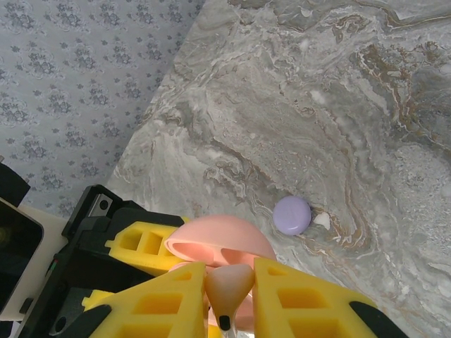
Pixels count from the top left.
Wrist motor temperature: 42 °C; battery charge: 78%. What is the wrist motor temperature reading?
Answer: 42 °C
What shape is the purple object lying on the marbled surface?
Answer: The purple object is round.
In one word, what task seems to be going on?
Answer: Grasping
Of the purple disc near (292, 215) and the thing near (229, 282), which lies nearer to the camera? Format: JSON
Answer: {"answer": "thing near (229, 282)"}
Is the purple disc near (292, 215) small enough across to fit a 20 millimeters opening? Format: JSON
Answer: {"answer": false}
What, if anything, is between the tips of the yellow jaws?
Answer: A small pale, tapered object with a dark tip is between the jaws.
